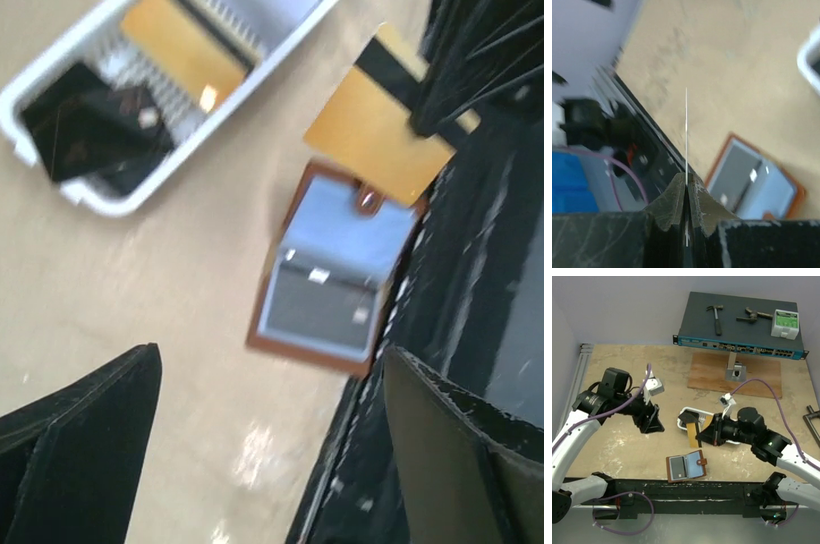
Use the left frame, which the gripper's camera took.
Is the black card at (91, 119) further left than the gripper is? Yes or no?
Answer: Yes
Measure the gap from the fingertips to the white tray at (10, 104). (Unit: inches) Tell me briefly.
Answer: Approximately 10.3 in.
How far is the black card at (91, 119) beyond where the jaws currently end, along the gripper axis, in inches? Tell me briefly.
Answer: Around 8.2 in to go.
